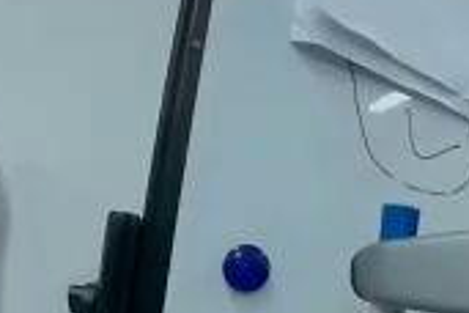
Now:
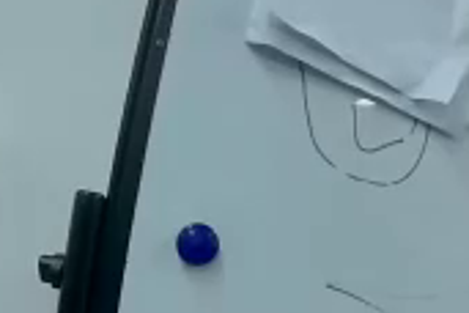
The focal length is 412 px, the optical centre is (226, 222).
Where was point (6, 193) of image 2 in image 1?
[24, 209]
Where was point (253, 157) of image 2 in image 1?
[304, 169]
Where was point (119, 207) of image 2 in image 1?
[157, 228]
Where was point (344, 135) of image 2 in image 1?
[399, 142]
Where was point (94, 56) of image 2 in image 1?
[111, 68]
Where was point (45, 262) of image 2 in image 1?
[75, 292]
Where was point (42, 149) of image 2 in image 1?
[60, 165]
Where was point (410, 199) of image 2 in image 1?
out of view
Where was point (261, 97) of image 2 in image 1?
[310, 102]
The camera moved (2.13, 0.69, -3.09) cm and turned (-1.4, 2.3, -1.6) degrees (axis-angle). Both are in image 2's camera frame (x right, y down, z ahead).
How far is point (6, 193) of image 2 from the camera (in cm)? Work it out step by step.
Match in image 1: (24, 209)
Lens distortion: too large to triangulate
Depth by eye ≈ 110.7 cm
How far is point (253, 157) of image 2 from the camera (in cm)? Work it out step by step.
Match in image 1: (304, 169)
Lens distortion: small
Without the rotation = (304, 169) rotated by (1.4, -2.3, 1.6) degrees = (289, 161)
Shift in x = 289 − 253 = 36 px
Pixels from centre = 289 − 226 = 63 px
Depth = (focal length × move right − pixels from centre × move ahead) ÷ shift = (412 × 2.13 − 63 × (-3.09)) ÷ 36 = (877.56 − (-194.67)) ÷ 36 = 1072.23 ÷ 36 = 29.8 cm
